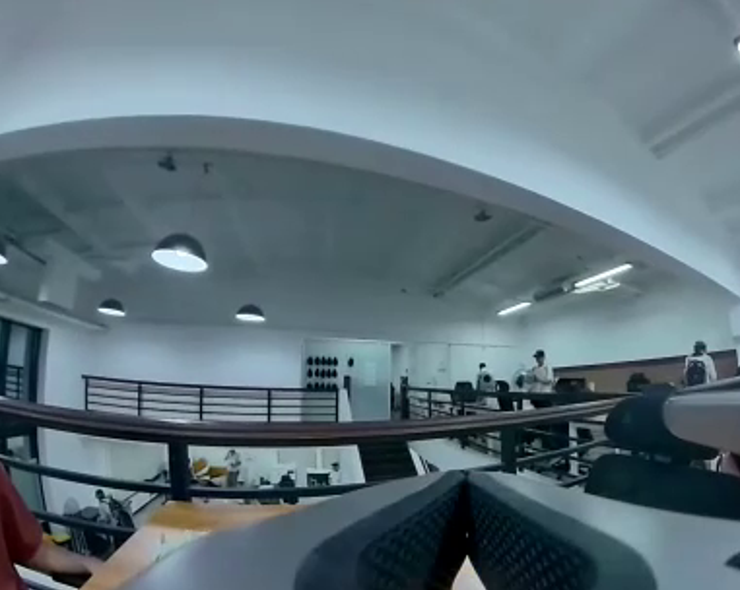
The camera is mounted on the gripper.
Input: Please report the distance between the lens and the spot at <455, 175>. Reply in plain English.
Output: The spot at <455, 175> lies at roughly 1.37 meters from the camera.
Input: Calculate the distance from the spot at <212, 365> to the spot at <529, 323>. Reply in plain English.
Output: The estimated distance from the spot at <529, 323> to the spot at <212, 365> is 6.15 meters.
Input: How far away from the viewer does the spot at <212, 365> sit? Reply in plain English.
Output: The distance from the camera to the spot at <212, 365> is 5.31 meters.
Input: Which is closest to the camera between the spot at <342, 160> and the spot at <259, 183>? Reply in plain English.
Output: Measured from the camera, the closer of the spot at <342, 160> and the spot at <259, 183> is the spot at <342, 160>.
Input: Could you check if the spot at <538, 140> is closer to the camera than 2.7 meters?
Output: yes
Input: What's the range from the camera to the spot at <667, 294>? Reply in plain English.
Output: In camera coordinates, the spot at <667, 294> has a depth of 3.11 meters.
